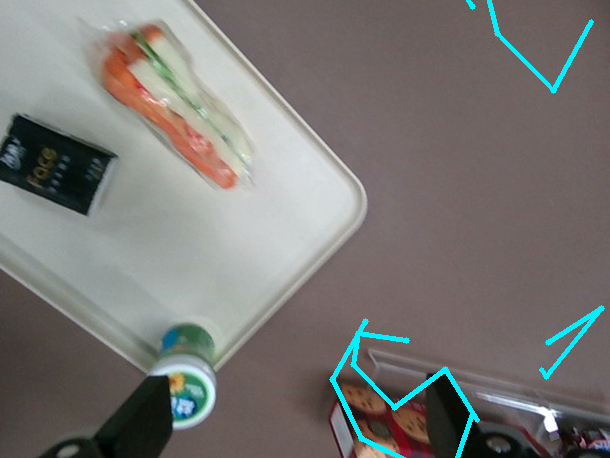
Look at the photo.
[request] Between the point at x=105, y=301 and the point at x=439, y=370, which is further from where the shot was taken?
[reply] Between the point at x=439, y=370 and the point at x=105, y=301, the one lying at greater depth is the point at x=439, y=370.
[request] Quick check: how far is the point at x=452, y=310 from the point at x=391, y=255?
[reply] Going straight from the point at x=452, y=310 to the point at x=391, y=255 covers 9.9 cm.
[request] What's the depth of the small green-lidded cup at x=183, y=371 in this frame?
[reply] The distance between the lens and the small green-lidded cup at x=183, y=371 is 33.8 cm.
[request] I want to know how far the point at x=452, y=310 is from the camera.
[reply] The estimated depth of the point at x=452, y=310 from the camera is 46.8 cm.
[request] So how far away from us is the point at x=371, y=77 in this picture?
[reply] The point at x=371, y=77 appears at a camera distance of 40.2 cm.
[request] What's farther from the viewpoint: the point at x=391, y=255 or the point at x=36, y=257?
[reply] Seen from the camera, of the point at x=391, y=255 and the point at x=36, y=257 the further one is the point at x=391, y=255.
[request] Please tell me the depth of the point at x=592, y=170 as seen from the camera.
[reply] The depth of the point at x=592, y=170 is 46.5 cm.
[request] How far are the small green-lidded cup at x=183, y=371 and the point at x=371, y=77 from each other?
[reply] As the crow flies, the small green-lidded cup at x=183, y=371 to the point at x=371, y=77 is 30.3 cm.
